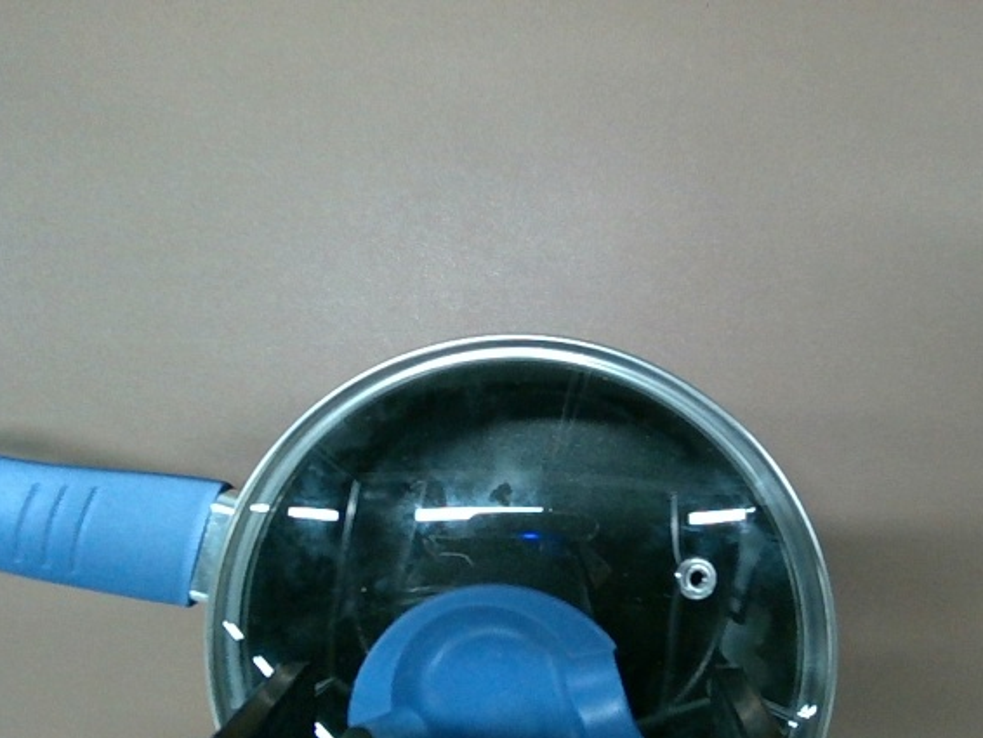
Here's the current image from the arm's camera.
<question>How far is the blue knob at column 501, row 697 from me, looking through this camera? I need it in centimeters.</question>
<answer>13.2 centimeters</answer>
